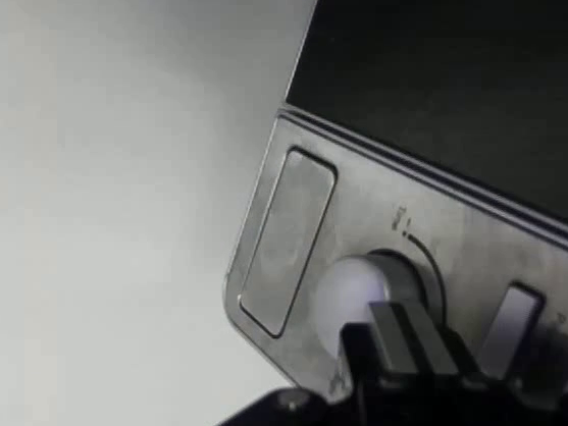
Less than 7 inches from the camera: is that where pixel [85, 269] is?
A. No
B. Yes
A
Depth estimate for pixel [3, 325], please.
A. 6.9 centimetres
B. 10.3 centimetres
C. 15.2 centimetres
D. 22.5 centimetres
D
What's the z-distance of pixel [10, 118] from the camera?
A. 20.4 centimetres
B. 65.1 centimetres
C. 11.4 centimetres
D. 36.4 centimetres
A
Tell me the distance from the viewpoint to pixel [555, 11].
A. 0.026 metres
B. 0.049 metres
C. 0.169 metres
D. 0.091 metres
C
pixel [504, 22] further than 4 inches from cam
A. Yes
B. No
A
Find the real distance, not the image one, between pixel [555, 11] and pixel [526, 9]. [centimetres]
0.8 centimetres
